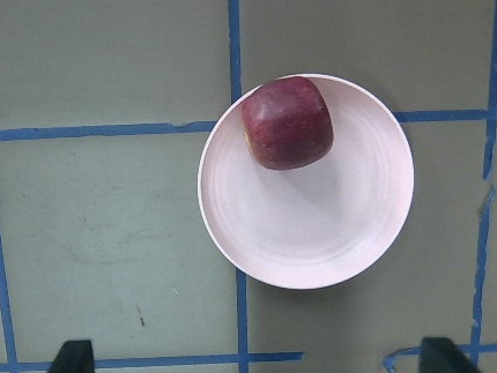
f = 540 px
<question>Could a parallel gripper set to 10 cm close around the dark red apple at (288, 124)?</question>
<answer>Yes</answer>
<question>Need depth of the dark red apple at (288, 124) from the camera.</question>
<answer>43.0 cm</answer>
